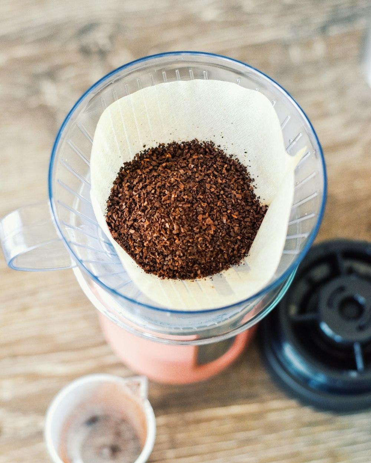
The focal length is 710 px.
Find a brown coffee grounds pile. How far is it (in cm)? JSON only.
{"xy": [184, 210], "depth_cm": 30.5}
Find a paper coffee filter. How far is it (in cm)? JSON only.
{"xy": [237, 139], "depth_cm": 32.8}
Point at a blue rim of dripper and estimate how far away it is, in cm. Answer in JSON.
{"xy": [189, 310], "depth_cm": 29.1}
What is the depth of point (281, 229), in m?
0.29
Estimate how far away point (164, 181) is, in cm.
31.4
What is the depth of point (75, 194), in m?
0.33
